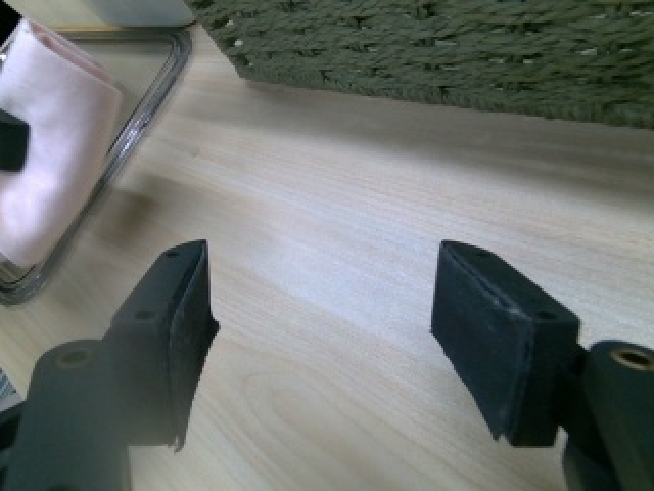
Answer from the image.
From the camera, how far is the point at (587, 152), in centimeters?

14.6 cm.

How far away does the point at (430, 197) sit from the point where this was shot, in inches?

6.3 in.

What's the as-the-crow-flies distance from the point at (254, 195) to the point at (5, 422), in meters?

0.149 m.

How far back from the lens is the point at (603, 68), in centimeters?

12.8 cm.

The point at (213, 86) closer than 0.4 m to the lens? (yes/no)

Yes.

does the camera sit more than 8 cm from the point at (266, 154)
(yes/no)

Yes.

